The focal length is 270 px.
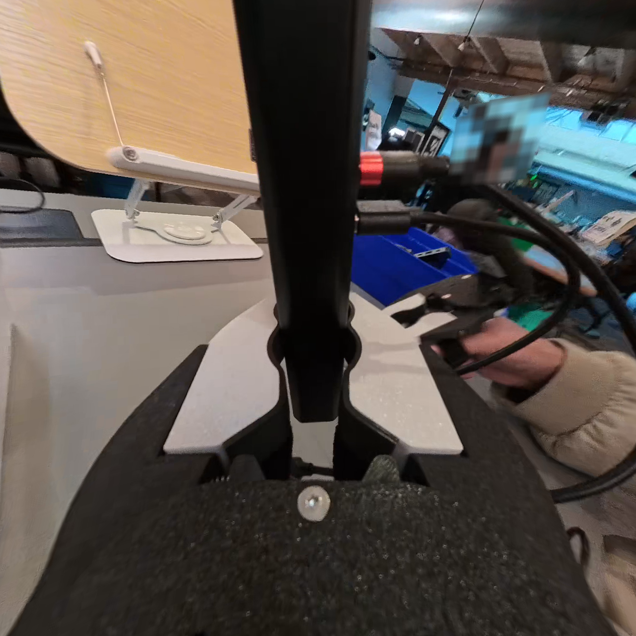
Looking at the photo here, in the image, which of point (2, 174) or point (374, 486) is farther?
point (2, 174)

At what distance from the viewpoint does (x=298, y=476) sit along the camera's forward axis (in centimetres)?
20.1

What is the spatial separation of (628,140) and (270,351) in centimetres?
777.5

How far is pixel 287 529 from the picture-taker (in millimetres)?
46

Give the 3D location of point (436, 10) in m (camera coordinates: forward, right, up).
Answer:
(3.624, 1.608, 4.181)

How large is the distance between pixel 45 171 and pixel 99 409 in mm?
2059

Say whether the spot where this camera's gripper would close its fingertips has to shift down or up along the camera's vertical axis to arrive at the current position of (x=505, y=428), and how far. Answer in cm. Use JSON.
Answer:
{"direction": "down", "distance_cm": 3.7}

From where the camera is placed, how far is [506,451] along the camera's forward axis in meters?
0.061

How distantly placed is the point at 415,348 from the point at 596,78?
305.13 inches

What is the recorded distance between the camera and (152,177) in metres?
0.288

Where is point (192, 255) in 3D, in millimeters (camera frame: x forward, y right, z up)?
(396, -186, 93)

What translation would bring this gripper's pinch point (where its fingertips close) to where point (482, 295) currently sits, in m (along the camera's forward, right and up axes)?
(0.114, 0.160, 0.011)

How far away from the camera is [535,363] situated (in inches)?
10.53

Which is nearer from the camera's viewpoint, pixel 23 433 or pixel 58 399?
pixel 23 433

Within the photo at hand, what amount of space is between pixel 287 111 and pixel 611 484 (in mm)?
399

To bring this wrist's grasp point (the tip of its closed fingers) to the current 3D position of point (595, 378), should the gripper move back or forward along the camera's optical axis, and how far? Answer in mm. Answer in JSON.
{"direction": "forward", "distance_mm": 117}

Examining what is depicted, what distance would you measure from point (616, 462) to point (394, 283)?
31.7 cm

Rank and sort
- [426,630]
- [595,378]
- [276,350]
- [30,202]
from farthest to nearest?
1. [30,202]
2. [595,378]
3. [276,350]
4. [426,630]

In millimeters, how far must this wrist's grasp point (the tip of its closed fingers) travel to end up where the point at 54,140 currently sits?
289

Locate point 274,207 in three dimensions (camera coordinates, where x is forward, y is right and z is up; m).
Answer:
(0.065, -0.011, 0.027)

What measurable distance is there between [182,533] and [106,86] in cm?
37.5

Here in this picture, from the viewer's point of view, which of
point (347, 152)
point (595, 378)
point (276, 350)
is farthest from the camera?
point (595, 378)

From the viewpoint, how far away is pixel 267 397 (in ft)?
0.243

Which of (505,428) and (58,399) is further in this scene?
(58,399)

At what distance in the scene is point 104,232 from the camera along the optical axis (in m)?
0.373

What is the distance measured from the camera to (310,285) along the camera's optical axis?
79mm

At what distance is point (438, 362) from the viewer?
0.086 metres
